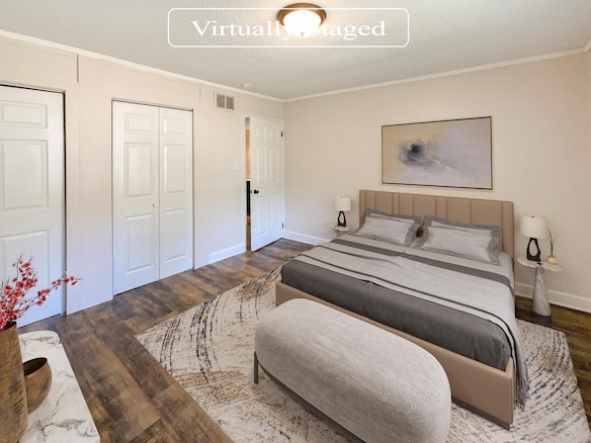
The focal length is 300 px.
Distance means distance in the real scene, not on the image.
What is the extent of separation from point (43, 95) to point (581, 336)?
5.19 metres

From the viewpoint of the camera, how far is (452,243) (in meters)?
3.12

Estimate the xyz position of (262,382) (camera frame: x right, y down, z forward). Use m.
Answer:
(-0.23, 1.11, 2.00)

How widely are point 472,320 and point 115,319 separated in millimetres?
2990

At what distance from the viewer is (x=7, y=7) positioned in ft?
6.79

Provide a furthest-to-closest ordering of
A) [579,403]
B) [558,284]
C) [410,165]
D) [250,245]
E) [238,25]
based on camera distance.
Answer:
[250,245], [410,165], [558,284], [238,25], [579,403]

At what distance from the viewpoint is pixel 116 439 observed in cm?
154

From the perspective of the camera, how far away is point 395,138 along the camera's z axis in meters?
4.12

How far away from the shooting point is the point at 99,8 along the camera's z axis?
2.12 meters

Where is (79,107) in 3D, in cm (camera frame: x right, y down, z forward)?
(-209, -110, 282)

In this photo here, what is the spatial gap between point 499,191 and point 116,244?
4.37 meters

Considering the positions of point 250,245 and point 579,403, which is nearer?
point 579,403

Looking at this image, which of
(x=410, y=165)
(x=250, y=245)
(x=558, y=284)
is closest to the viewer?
(x=558, y=284)

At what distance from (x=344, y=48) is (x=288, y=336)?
2665 millimetres

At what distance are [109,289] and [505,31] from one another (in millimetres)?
4497

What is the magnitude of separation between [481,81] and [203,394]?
13.6ft

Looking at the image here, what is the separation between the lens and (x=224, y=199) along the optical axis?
446cm

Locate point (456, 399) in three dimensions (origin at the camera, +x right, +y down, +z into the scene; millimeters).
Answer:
(997, 1103, 1837)

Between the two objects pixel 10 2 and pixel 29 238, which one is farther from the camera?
pixel 29 238

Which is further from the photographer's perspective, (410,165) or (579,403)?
(410,165)

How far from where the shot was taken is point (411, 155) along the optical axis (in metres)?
4.00

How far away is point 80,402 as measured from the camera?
3.80ft

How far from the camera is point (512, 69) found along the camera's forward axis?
3275 millimetres
